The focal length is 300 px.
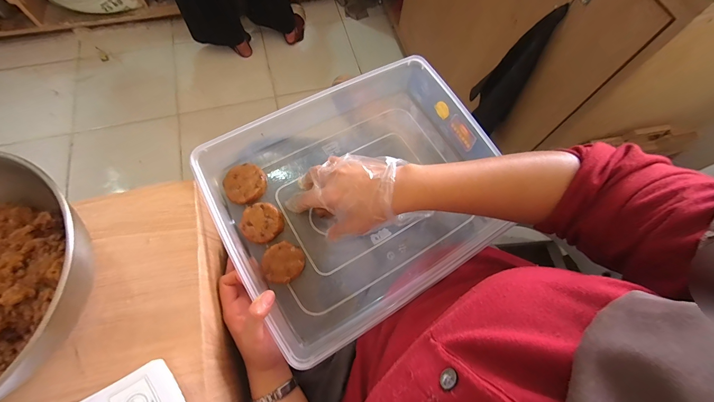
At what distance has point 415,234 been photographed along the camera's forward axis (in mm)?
450

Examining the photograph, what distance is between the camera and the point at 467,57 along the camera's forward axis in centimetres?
100.4

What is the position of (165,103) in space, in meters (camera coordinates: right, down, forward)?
(-0.780, -0.395, 1.221)

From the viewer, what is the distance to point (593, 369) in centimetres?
15.2

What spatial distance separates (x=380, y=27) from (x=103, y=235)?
1.513 metres

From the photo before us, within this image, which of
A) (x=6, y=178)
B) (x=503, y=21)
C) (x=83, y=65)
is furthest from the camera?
(x=83, y=65)

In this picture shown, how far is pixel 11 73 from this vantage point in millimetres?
1224

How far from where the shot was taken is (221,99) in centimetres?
125.9

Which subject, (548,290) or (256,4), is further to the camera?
(256,4)

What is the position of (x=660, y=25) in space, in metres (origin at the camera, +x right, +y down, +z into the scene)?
(0.470, -0.272, 0.465)

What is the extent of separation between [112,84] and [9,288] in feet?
4.339

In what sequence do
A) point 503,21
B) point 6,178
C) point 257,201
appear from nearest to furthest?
point 6,178
point 257,201
point 503,21

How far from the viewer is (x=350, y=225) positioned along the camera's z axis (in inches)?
13.59

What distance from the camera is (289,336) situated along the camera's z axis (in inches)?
14.64

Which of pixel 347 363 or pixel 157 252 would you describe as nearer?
pixel 157 252

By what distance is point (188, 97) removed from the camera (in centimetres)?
124.4

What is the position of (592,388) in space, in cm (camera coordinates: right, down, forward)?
(11.6, 9.2, 14.8)

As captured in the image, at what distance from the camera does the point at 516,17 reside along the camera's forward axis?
0.702 m

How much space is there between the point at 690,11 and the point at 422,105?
0.380 metres

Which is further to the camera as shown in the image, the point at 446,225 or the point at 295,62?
the point at 295,62

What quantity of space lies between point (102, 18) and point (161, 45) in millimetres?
265

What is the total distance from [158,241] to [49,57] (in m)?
1.568
